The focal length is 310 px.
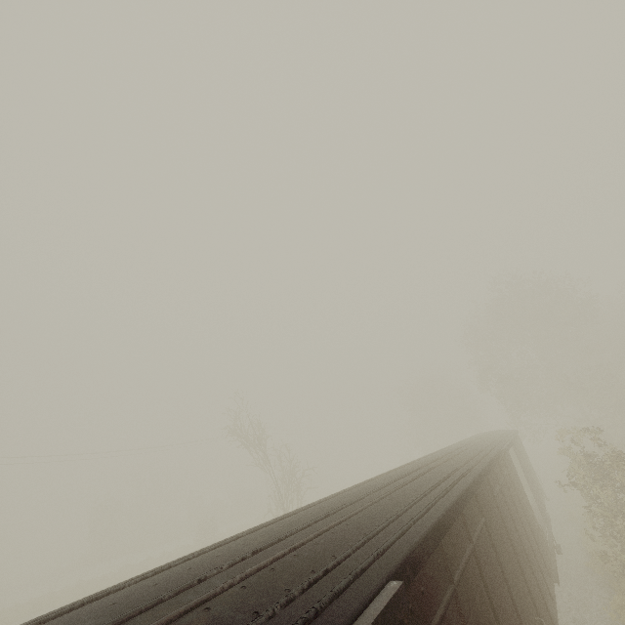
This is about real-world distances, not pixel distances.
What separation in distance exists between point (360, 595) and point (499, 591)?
415cm

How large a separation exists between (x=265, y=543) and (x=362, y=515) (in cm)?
137

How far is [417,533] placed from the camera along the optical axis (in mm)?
3355

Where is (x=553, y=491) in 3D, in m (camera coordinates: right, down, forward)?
(18.66, 13.89, 24.22)

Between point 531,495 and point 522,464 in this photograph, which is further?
point 531,495

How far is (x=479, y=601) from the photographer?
3916mm

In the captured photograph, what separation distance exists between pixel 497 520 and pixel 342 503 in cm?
391

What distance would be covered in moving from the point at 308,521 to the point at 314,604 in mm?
2000

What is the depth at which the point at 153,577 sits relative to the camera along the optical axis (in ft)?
9.59

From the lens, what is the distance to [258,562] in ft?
9.33

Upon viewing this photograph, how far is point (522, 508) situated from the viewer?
9586 mm

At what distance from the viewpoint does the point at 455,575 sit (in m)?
3.59

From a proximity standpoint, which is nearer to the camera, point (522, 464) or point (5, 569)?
point (522, 464)

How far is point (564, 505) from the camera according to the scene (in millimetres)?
20516

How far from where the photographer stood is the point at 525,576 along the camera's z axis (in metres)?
6.53

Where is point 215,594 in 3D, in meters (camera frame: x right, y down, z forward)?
(-0.71, 2.07, 2.29)

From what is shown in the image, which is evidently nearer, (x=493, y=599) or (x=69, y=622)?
(x=69, y=622)

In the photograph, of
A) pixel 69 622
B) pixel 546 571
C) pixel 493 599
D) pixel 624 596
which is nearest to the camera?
pixel 69 622

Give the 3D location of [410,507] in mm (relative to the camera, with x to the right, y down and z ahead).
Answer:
(1338, 2657, 4262)

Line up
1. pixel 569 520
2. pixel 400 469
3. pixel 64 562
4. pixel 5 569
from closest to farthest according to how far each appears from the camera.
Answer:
pixel 400 469 < pixel 569 520 < pixel 64 562 < pixel 5 569

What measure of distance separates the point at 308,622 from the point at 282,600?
0.29 meters
